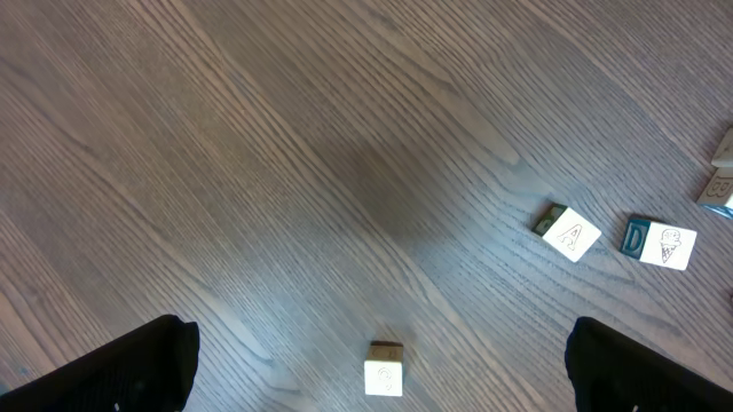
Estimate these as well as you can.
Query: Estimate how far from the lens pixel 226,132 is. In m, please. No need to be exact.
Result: ~0.34 m
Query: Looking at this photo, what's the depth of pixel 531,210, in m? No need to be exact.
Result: ~0.30 m
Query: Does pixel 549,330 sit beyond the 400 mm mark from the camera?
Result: no
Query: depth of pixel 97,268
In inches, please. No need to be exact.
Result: ~15 in
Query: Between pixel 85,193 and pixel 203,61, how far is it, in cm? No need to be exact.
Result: ~18 cm
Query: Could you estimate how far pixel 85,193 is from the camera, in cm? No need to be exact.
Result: ~36 cm
